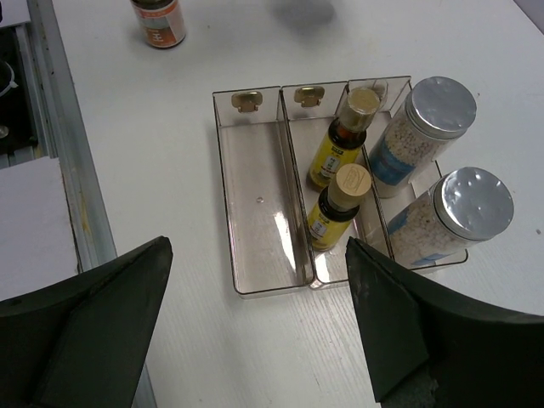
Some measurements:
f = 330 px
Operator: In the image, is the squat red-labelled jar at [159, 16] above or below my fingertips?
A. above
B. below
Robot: A.
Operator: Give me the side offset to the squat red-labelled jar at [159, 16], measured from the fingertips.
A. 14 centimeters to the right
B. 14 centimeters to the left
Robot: B.
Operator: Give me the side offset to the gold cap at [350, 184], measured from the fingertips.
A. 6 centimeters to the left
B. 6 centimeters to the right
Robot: B.
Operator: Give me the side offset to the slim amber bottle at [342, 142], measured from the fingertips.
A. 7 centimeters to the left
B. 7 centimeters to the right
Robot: B.
